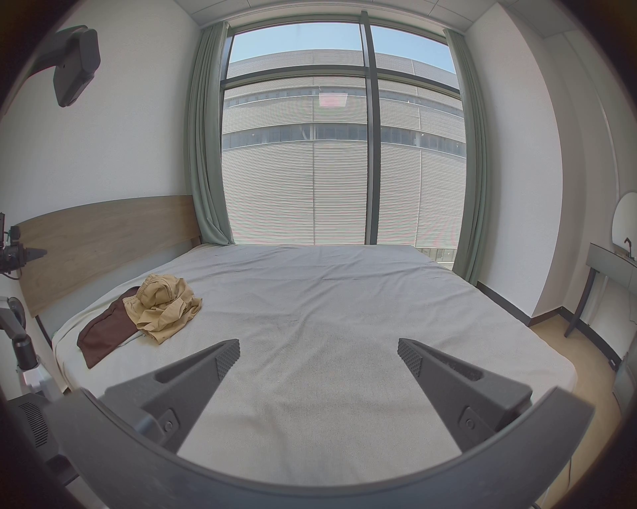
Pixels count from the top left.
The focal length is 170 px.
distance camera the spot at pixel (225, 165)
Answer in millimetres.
1364

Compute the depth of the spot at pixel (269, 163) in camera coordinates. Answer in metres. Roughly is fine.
1.38

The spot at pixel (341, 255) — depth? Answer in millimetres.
1156

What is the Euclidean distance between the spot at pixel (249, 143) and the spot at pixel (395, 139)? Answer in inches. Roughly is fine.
51

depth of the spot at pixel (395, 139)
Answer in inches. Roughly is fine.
49

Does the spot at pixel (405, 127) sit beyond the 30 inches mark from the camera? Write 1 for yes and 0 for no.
1

